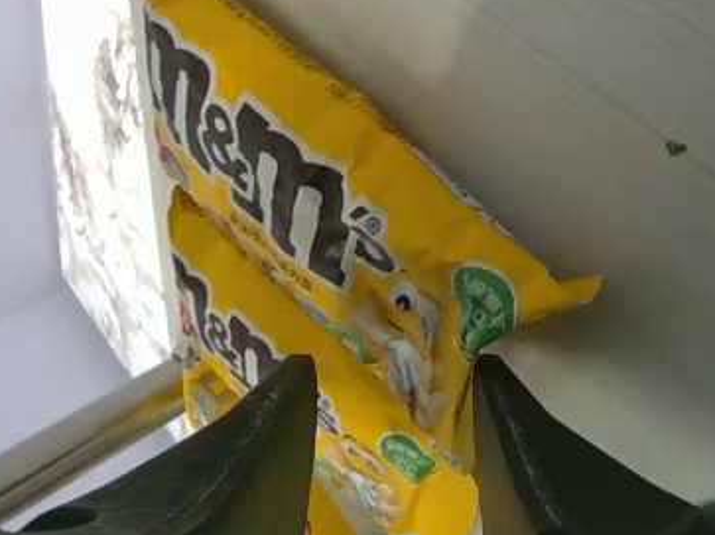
Behind point column 481, row 67, at a greater camera distance, sits point column 325, row 61, by 1.3 inches.
Behind point column 197, row 445, at a greater camera distance, sits point column 367, row 321, by 2.0 inches.
Behind point column 485, row 18, at a greater camera distance, sits point column 60, row 209, by 22.3 inches.
